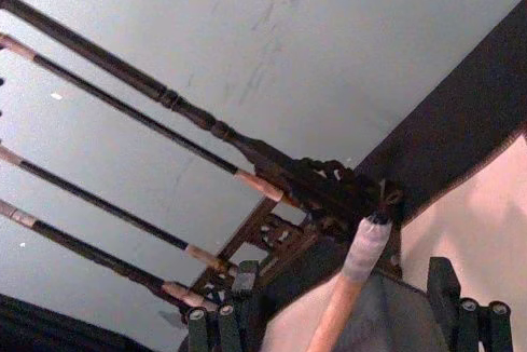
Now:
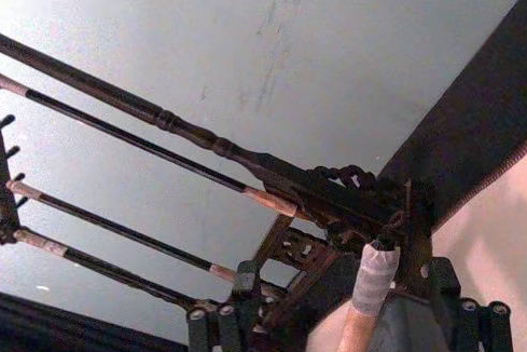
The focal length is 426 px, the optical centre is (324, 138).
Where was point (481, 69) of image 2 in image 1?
[456, 86]
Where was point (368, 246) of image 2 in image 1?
[364, 221]
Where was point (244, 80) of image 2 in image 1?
[232, 72]
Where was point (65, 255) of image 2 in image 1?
[34, 226]
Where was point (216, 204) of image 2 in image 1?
[184, 191]
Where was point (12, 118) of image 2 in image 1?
[2, 81]
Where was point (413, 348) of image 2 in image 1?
[389, 315]
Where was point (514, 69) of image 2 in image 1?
[486, 88]
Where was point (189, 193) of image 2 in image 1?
[158, 178]
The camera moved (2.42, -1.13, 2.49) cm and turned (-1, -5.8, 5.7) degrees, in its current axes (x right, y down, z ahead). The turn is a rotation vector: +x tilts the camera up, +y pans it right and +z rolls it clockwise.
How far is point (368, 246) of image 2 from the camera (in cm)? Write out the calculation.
Match in image 1: (364, 221)
Lens distortion: small
Without the rotation = (364, 221) rotated by (1, 5.8, -5.7) degrees = (416, 208)
Disparity in x = 416 − 368 = 48 px
Pixels from centre = 416 − 324 = 92 px
Depth = (focal length × move right − pixels from centre × move ahead) ÷ disparity = (426 × 2.42 − 92 × 2.49) ÷ 48 = (1030.92 − 229.08) ÷ 48 = 801.84 ÷ 48 = 16.7 cm
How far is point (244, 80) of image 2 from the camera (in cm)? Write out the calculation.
Match in image 1: (232, 72)
Lens distortion: small
Without the rotation = (232, 72) rotated by (1, 5.8, -5.7) degrees = (270, 73)
Disparity in x = 270 − 244 = 26 px
Pixels from centre = 270 − 324 = -54 px
Depth = (focal length × move right − pixels from centre × move ahead) ÷ disparity = (426 × 2.42 − (-54) × 2.49) ÷ 26 = (1030.92 − (-134.46)) ÷ 26 = 1165.38 ÷ 26 = 44.8 cm
